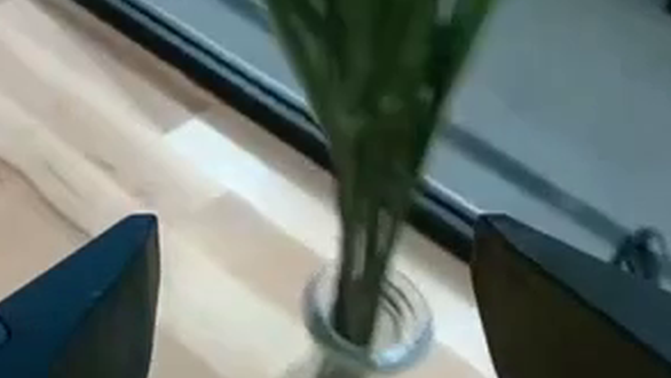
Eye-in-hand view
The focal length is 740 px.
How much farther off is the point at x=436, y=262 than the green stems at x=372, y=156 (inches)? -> 10.6 in.
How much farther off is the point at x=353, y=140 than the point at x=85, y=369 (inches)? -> 2.8 in.
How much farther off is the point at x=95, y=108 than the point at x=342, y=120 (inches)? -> 11.9 in.
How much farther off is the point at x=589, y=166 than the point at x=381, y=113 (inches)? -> 69.1 in.
